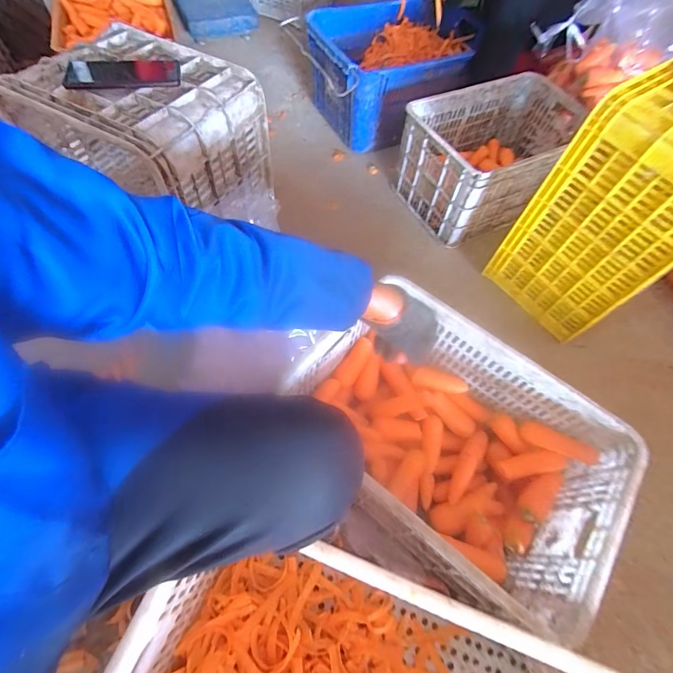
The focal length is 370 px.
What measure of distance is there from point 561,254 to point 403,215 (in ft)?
1.636

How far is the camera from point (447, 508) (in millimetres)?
741

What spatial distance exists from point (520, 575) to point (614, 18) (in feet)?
4.738

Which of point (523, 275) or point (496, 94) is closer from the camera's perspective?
point (523, 275)

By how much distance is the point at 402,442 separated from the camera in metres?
0.760

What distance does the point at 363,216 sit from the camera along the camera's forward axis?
1.205 meters

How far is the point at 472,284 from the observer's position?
1.101 m

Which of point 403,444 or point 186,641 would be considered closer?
point 186,641

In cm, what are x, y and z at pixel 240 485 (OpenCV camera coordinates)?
(-8.5, 13.2, 32.3)

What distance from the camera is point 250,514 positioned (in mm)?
314

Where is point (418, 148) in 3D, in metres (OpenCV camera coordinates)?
(0.249, -0.568, 1.106)

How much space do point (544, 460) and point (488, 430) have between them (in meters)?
0.117

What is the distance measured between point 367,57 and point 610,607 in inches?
70.28

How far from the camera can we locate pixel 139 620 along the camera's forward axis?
0.391 meters

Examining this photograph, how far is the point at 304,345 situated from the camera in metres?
0.614

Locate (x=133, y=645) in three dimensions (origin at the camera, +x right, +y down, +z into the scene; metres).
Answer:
(-0.215, 0.327, 0.387)

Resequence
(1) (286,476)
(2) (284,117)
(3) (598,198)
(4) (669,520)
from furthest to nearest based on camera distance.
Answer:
(2) (284,117) → (4) (669,520) → (3) (598,198) → (1) (286,476)

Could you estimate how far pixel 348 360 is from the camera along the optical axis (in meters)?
0.795

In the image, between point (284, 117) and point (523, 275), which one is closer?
point (523, 275)

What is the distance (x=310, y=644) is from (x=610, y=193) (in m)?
0.984

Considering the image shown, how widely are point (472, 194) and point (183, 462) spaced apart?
970 mm

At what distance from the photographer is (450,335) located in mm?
728

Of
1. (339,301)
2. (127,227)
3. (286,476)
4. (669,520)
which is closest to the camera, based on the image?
(127,227)
